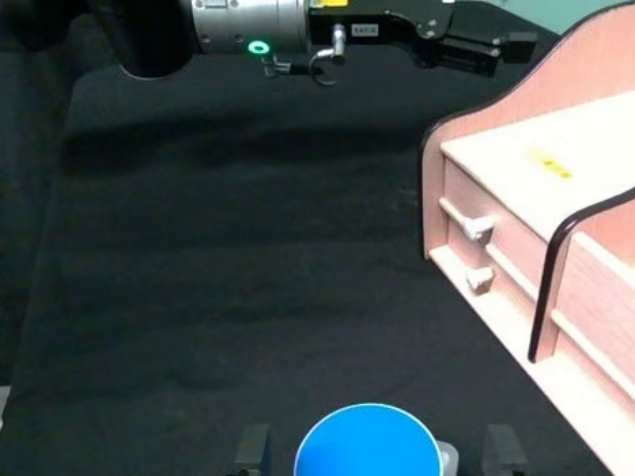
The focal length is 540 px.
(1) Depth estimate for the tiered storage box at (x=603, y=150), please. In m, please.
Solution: 0.28 m
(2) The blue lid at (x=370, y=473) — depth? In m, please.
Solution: 0.19 m
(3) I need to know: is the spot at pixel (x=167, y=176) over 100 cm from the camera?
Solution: No
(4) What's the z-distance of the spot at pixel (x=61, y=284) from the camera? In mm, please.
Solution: 384 mm
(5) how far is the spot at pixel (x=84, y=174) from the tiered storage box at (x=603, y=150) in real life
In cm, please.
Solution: 43 cm
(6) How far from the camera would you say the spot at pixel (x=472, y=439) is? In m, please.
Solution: 0.25 m
